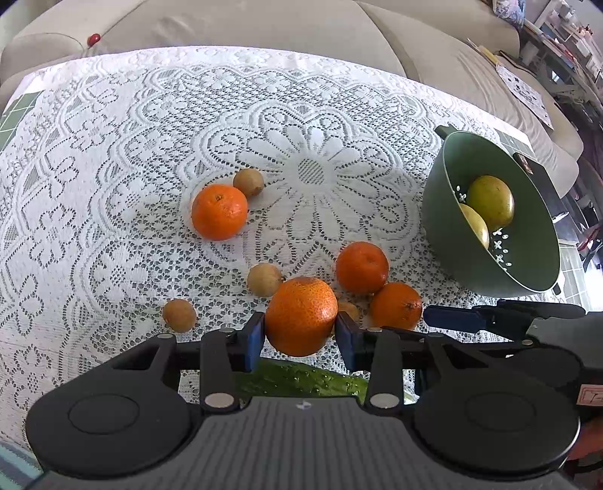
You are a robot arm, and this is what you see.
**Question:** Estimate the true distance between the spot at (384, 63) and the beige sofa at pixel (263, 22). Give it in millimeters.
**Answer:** Around 275 mm.

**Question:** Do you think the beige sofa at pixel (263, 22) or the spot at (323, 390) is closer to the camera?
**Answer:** That's the spot at (323, 390).

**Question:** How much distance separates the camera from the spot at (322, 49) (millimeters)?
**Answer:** Approximately 441 mm.

